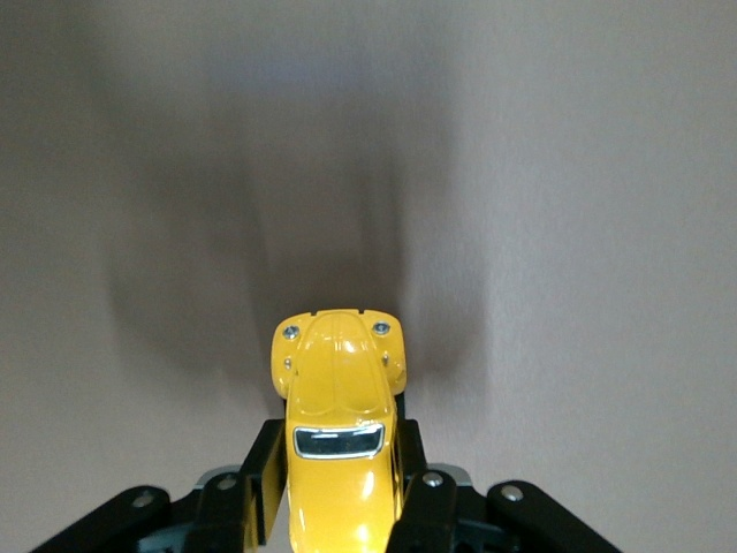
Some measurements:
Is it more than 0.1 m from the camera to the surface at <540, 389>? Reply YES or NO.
YES
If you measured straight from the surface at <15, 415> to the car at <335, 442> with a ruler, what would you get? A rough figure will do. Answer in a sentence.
The car at <335, 442> lies at a distance from the surface at <15, 415> of about 0.14 m.
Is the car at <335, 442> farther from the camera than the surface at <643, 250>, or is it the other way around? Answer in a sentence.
Comparing the surface at <643, 250> and the car at <335, 442>, the more distant object is the surface at <643, 250>.
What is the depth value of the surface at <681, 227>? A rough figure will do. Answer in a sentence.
The distance from the camera to the surface at <681, 227> comes out to 0.16 m.
